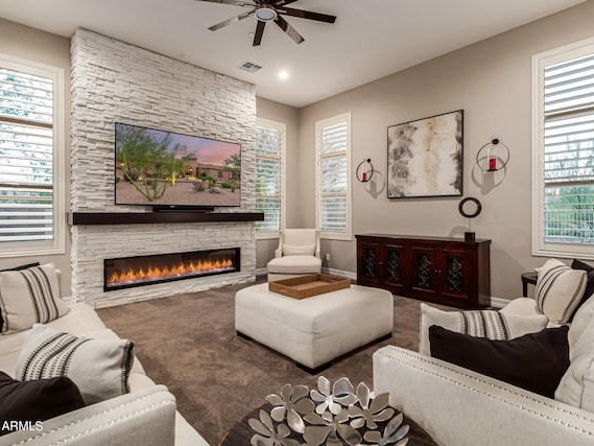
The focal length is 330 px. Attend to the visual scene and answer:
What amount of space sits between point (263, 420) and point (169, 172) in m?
4.04

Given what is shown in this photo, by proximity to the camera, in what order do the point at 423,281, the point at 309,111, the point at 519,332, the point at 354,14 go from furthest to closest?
the point at 309,111, the point at 423,281, the point at 354,14, the point at 519,332

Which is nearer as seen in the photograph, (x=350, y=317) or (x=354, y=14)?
(x=350, y=317)

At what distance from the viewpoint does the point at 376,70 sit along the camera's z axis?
4.67 metres

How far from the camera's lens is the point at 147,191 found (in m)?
4.18

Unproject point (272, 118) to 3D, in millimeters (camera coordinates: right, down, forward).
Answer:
(-427, -1870, 5890)

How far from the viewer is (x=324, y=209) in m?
5.86

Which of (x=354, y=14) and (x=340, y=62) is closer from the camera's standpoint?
(x=354, y=14)

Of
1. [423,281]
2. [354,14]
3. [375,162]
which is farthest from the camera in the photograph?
[375,162]

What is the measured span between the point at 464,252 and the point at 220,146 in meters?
3.56

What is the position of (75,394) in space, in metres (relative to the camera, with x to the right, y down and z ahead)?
(-0.53, 0.41, 0.80)

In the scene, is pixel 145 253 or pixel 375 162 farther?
pixel 375 162

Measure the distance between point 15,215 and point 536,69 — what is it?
19.0ft

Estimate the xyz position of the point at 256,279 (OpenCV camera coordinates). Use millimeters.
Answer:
(-667, 930, 5414)

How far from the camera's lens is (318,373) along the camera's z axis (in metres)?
2.21

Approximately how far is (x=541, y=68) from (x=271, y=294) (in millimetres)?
3622

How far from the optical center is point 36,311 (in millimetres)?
2036

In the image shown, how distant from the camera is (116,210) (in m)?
3.98

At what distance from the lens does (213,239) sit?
4836 mm

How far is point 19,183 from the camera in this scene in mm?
3586

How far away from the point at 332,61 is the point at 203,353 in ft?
12.7

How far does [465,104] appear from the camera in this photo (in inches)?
158

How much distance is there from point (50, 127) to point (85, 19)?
1230 millimetres
